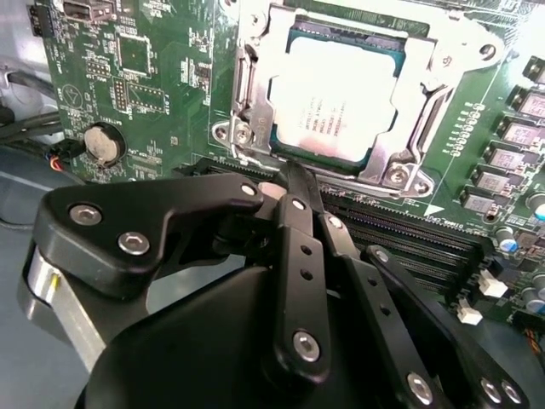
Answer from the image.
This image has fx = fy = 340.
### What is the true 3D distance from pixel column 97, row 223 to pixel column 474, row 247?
15.2 centimetres.

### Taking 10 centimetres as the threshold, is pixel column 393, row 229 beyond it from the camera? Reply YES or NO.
YES.

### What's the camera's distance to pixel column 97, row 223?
7.3 centimetres.

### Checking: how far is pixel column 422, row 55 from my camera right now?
11.7 centimetres.

